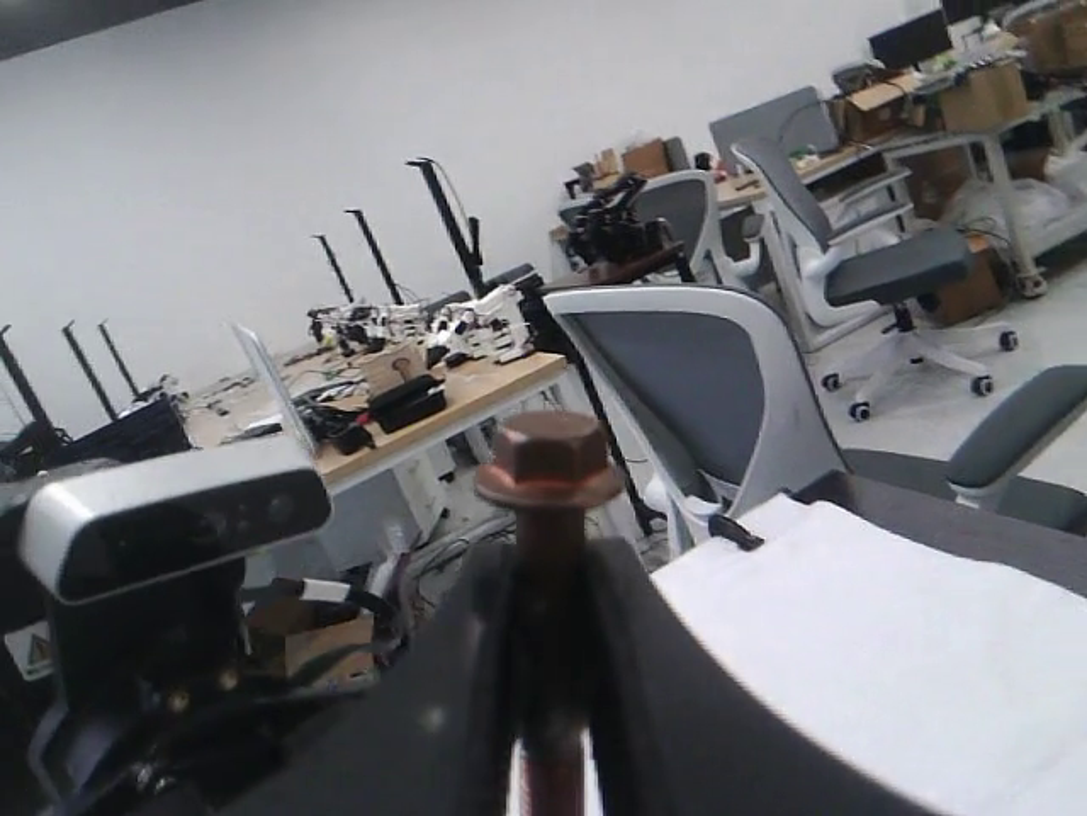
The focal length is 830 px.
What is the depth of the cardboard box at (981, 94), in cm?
300.2
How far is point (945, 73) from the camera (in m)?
3.243
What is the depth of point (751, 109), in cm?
396.0
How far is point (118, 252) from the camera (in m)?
4.317
